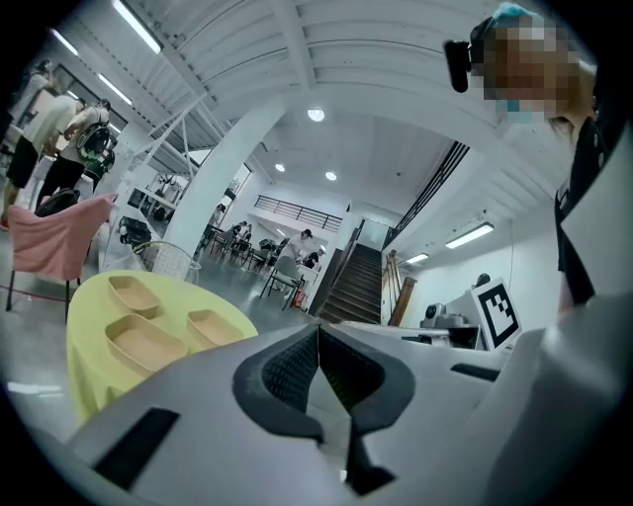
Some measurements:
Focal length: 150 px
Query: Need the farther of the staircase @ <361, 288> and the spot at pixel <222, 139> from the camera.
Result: the staircase @ <361, 288>
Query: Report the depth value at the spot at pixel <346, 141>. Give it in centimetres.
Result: 463.8 centimetres
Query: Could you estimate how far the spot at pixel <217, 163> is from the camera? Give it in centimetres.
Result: 108.8 centimetres
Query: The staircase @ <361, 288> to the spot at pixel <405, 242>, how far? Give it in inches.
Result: 65.6 inches
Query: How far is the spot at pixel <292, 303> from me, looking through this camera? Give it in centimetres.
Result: 250.9 centimetres
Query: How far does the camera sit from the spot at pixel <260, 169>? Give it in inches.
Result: 279.8 inches
